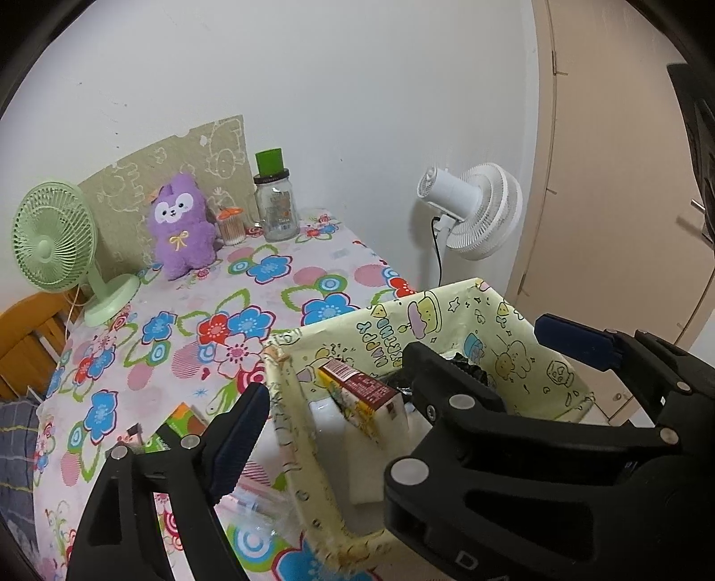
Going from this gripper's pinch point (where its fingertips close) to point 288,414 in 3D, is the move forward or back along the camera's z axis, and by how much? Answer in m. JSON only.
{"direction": "forward", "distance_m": 0.021}

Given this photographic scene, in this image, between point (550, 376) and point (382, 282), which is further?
point (382, 282)

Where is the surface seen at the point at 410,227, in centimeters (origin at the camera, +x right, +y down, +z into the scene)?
(15.8, -26.8, 83.5)

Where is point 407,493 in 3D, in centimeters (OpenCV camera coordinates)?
(0.9, 3.6, 4.5)

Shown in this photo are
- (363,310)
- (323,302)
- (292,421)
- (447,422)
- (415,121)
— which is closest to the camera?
(447,422)

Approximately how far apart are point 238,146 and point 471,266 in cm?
97.0

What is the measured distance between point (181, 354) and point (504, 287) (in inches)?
54.30

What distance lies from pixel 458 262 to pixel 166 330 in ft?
3.30

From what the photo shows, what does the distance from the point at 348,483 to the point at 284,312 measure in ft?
0.80

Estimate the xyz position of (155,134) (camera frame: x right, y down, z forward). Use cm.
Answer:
(-44.2, -38.4, 37.3)

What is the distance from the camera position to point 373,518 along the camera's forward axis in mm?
162

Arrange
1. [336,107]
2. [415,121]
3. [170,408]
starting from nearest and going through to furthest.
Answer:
[170,408]
[336,107]
[415,121]

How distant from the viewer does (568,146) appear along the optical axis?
0.64 meters

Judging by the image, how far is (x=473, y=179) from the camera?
0.65 m

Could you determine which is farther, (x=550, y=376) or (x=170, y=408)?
(x=170, y=408)

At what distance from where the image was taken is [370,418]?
15.9 centimetres

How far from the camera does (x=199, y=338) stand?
0.33 meters

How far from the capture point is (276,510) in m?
0.17

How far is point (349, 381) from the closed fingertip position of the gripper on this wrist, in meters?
0.05

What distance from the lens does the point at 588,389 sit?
0.436 feet

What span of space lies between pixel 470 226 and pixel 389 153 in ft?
0.96

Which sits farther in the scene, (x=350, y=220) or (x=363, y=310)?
(x=350, y=220)

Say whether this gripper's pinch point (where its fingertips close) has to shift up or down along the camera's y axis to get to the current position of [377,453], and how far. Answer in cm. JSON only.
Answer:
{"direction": "down", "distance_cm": 7.1}

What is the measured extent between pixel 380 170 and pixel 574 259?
813mm

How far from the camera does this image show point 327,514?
0.12 m

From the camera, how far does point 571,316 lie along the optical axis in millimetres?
910

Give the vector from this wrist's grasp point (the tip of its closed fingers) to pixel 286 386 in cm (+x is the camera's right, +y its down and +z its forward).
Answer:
(-5.0, 1.5, 4.6)
